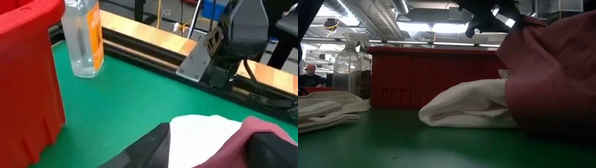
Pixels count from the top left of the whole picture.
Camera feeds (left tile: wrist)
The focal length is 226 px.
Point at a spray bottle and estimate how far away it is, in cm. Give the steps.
Pixel: (84, 26)
Edge pixels: (62, 24), (100, 20)
Span in the image = √((100 − 62)² + (24 − 20)²) = 38 px
Physical span ≈ 6.3 cm
Distance = focal length × physical span / span in the image = 226 × 6.3 / 38 = 37.5 cm
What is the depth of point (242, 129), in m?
0.103
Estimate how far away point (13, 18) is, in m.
0.174
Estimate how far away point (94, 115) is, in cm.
36.4
